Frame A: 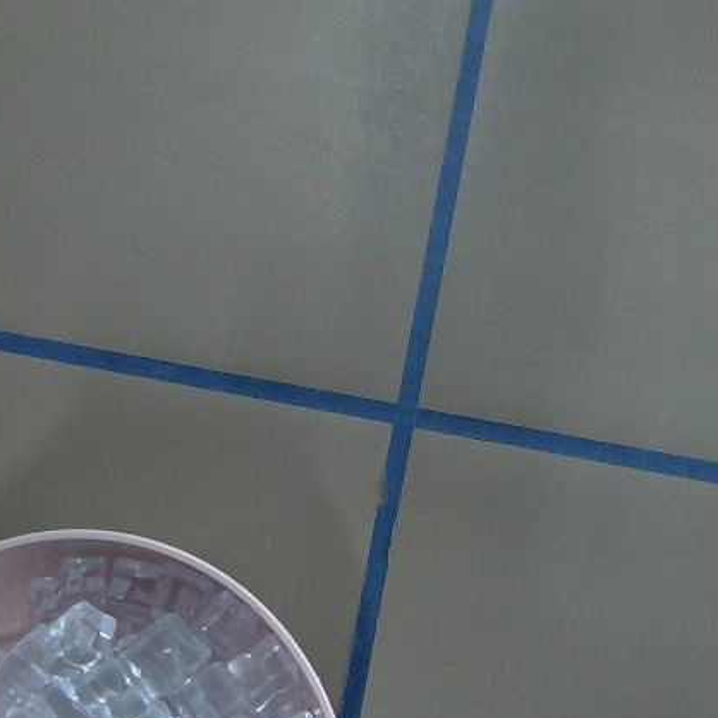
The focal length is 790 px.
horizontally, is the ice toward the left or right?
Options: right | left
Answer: left
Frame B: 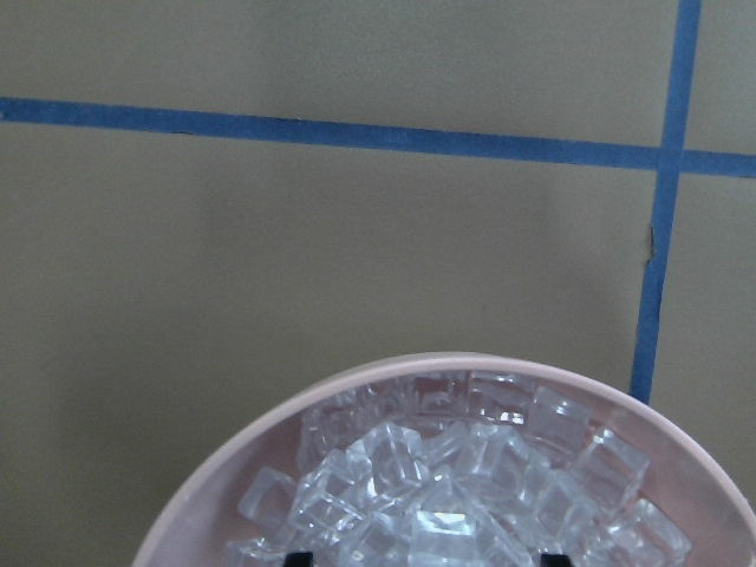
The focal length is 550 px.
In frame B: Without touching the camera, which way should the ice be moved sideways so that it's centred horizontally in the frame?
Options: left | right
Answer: left
